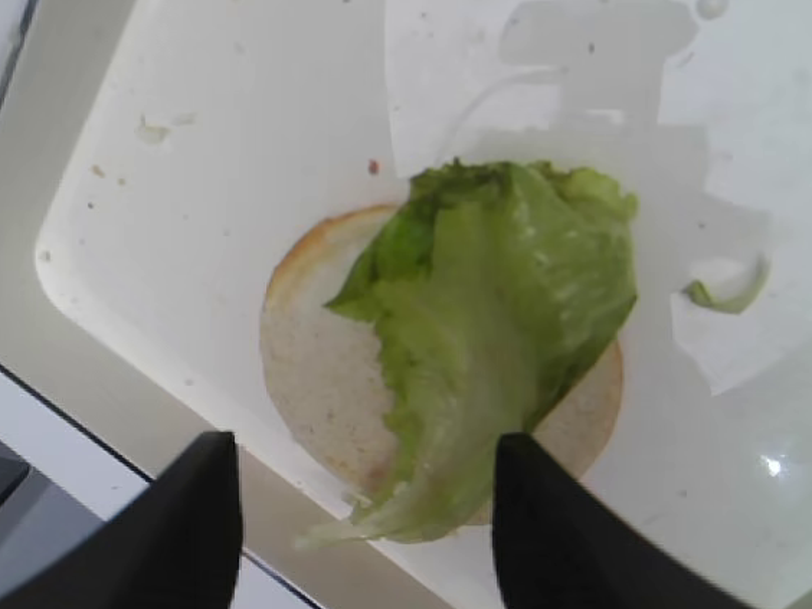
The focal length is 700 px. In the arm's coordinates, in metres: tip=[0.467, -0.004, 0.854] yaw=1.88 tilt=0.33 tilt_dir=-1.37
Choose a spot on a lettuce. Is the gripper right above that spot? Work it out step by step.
Lettuce: at (500, 317)
Spot straight below the gripper: (435, 366)
Offset right in the picture ≈ 0.016 m
Offset up in the picture ≈ 0.016 m
Picture right, in the arm's axes = (cos(yaw), sin(yaw)) = (cos(1.88), sin(1.88)) = (-0.304, 0.953)
Picture up, in the arm's axes = (-sin(yaw), cos(yaw)) = (-0.953, -0.304)
Move = offset right × picture right + offset up × picture up = 0.016 × (-0.304, 0.953) + 0.016 × (-0.953, -0.304) = (-0.020, 0.010) m
New position = tip + move = (0.467, -0.004) + (-0.020, 0.010) = (0.447, 0.006) m
Distance to move = √((-0.020)² + 0.010²) = 0.022 m
Lined up (within 0.02 m)? 0.022 ≥ 0.02, so no
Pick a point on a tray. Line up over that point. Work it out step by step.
Tray: at (62, 282)
Spot straight below the gripper: (435, 366)
Offset right in the picture ≈ -0.125 m
Offset up in the picture ≈ -0.001 m
Picture right, in the arm's axes = (cos(yaw), sin(yaw)) = (cos(1.88), sin(1.88)) = (-0.304, 0.953)
Picture up, in the arm's axes = (-sin(yaw), cos(yaw)) = (-0.953, -0.304)
Move = offset right × picture right + offset up × picture up = -0.125 × (-0.304, 0.953) + (-0.001) × (-0.953, -0.304) = (0.039, -0.119) m
New position = tip + move = (0.467, -0.004) + (0.039, -0.119) = (0.506, -0.123) m
Distance to move = √(0.039² + (-0.119)²) = 0.125 m
Lined up before moving (within 0.02 m)? 0.125 ≥ 0.02, so no
